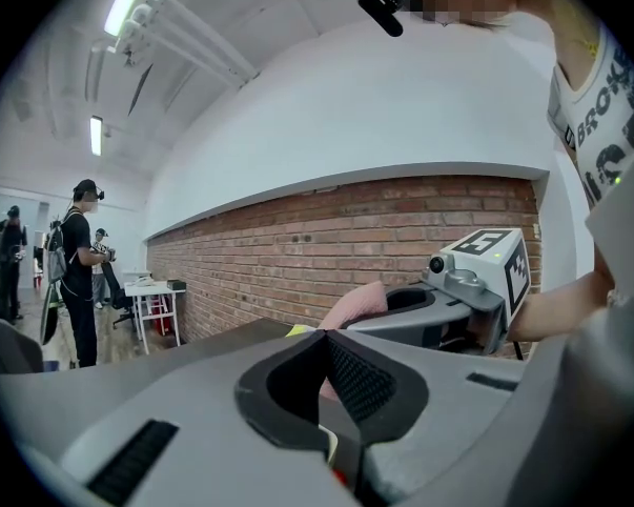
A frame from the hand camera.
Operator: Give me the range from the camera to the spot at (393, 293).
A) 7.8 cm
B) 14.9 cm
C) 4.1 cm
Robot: B)
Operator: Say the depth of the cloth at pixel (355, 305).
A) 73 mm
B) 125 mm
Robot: B)
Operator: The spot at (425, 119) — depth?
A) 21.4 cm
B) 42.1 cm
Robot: B)
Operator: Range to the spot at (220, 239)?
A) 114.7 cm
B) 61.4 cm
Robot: A)
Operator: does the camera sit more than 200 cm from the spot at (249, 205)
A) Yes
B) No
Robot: B)
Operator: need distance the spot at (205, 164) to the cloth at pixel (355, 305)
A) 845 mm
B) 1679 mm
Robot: B)
